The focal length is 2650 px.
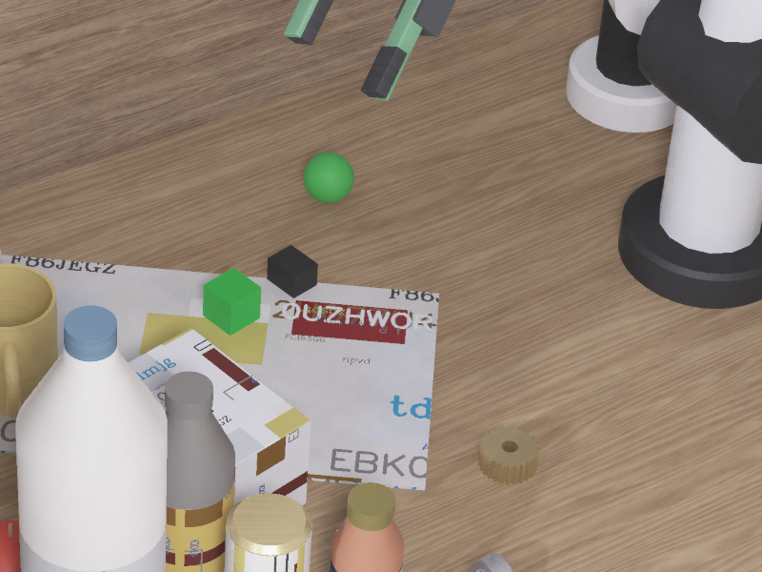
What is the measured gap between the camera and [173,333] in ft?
6.405

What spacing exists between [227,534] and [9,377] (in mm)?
261

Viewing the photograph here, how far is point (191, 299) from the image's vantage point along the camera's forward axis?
1.982m

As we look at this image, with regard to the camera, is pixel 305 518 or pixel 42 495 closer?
pixel 42 495

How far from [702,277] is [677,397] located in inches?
4.18

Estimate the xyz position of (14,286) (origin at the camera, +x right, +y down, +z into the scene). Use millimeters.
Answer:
(-261, 0, 1887)

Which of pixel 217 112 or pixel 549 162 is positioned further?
pixel 217 112

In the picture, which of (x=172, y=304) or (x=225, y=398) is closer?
(x=225, y=398)

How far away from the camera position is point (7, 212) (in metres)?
2.051

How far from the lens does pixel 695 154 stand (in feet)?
6.435

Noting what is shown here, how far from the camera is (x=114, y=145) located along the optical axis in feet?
11.361

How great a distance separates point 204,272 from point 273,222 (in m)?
0.081

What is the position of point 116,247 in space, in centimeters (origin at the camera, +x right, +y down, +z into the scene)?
(-20.2, -3.0, 202.7)

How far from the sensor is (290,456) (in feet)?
5.838

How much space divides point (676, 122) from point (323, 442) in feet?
1.189

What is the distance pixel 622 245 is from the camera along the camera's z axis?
6.695 feet

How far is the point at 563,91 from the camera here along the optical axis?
2216 millimetres

